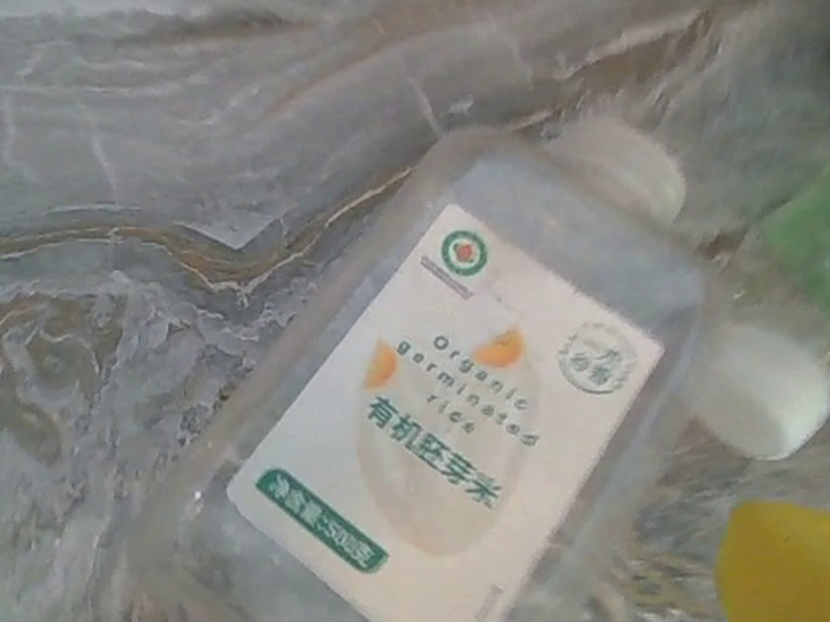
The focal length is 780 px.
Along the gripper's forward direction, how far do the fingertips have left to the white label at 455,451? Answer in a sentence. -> Only counting the approach direction, the white label at 455,451 is forward of the fingertip plane by 6.4 cm.
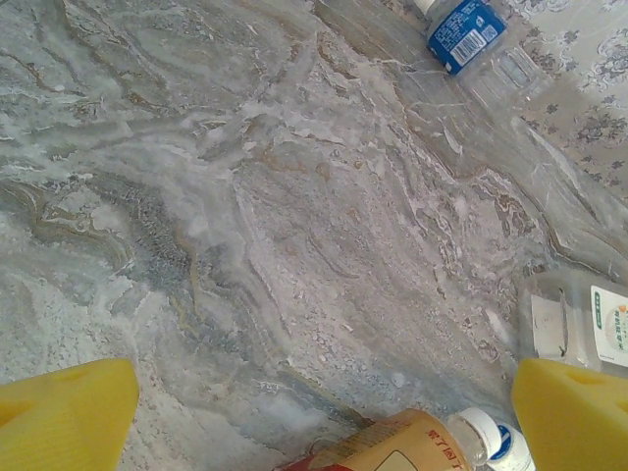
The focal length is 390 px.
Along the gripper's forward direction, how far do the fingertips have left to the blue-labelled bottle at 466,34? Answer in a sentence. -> Only counting the approach direction, the blue-labelled bottle at 466,34 is forward of the fingertip plane by 34.6 cm.
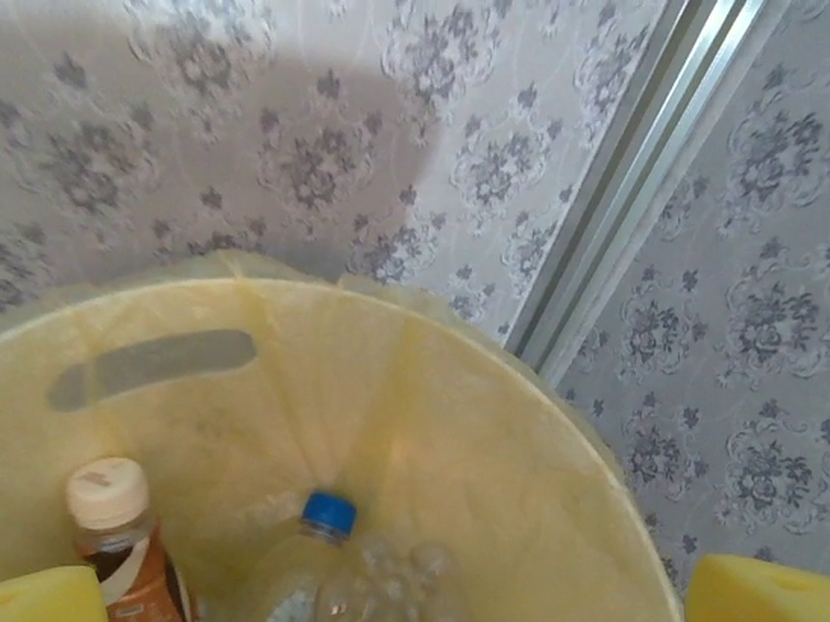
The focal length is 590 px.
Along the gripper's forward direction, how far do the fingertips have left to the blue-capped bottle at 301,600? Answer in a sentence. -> Only counting the approach direction, the blue-capped bottle at 301,600 is forward of the fingertip plane by 17.2 cm.
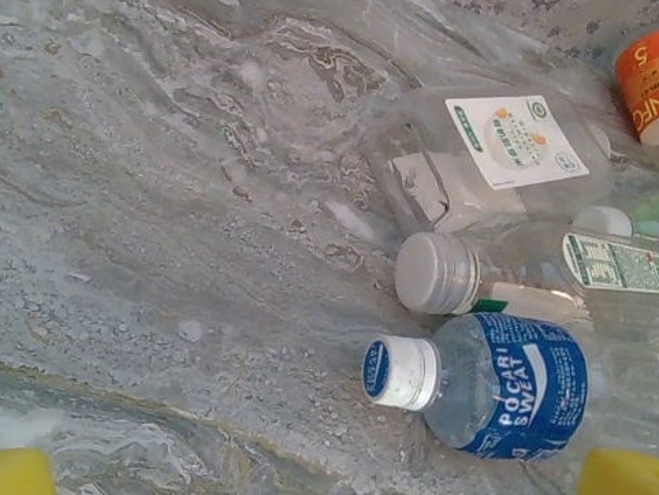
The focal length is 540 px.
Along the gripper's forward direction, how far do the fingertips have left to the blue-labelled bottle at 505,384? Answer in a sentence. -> Only counting the approach direction, the blue-labelled bottle at 505,384 is forward of the fingertip plane by 11.0 cm.
